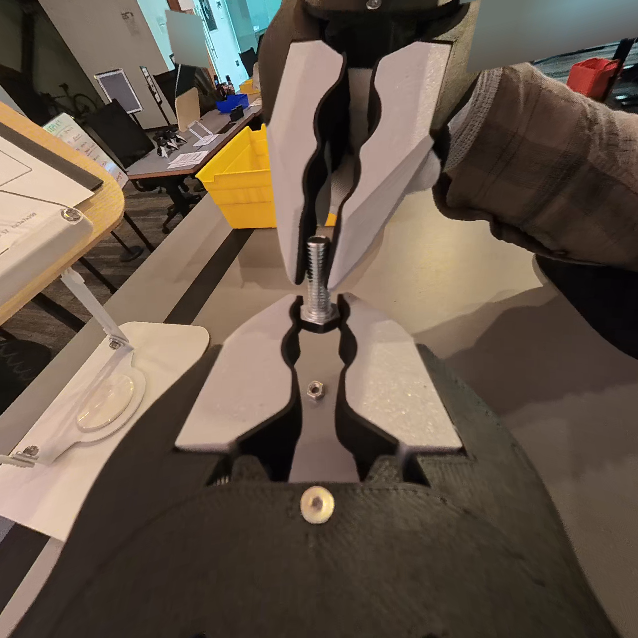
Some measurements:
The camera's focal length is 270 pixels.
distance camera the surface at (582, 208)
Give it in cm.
20.3 cm
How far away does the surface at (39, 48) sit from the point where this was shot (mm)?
4838 mm
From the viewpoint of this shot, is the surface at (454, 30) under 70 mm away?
no
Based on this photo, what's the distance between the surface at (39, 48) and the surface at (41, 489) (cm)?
833.5 cm
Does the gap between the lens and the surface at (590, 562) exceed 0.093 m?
yes
